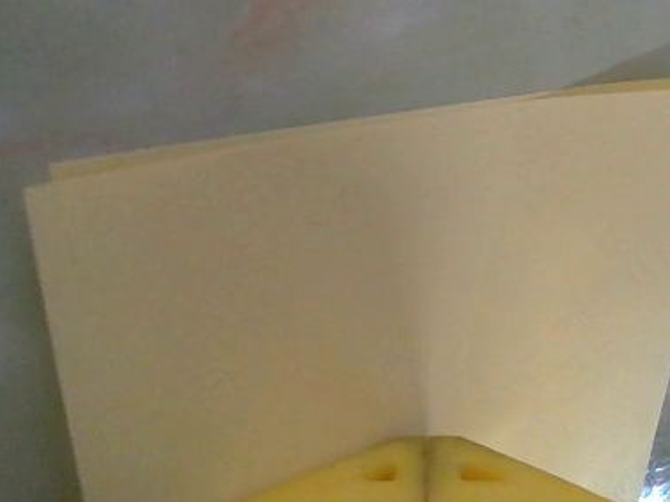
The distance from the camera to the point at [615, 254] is 0.10 m.
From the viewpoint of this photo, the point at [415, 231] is 0.08 m away.
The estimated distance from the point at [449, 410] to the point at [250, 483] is 0.03 m.
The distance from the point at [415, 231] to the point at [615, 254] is 0.04 m.
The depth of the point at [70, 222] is 0.06 m.
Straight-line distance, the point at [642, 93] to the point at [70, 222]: 0.08 m.
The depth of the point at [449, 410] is 0.09 m.
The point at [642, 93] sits 0.09 m from the camera.
